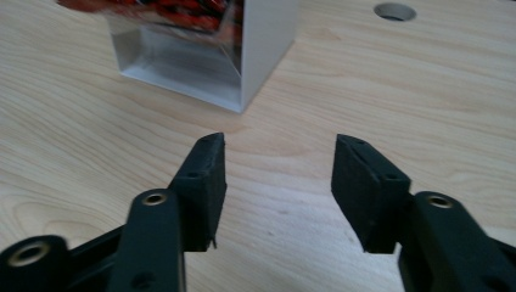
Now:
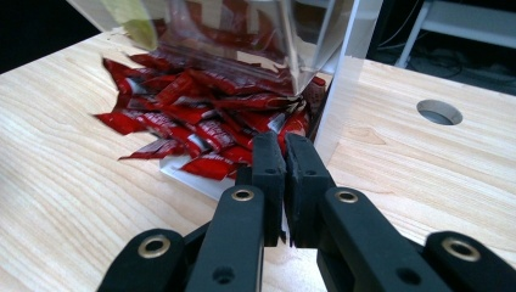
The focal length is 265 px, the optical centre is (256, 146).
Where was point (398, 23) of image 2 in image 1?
out of view
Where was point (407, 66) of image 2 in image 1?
hidden
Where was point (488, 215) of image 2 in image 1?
[428, 85]
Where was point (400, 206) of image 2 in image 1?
[349, 84]
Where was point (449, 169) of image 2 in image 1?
[398, 55]
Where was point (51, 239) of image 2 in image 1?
[17, 132]
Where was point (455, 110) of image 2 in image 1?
[411, 9]
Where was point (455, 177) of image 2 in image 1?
[403, 59]
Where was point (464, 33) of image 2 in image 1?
out of view
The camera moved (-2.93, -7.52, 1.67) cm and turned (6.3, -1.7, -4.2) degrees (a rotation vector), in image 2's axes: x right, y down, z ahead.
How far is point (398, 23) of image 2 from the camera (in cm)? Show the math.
Match in image 1: out of view, so can't triangulate
Estimated depth: about 158.4 cm
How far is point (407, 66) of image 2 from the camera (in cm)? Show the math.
Match in image 1: hidden, so can't triangulate
Estimated depth: about 160.6 cm
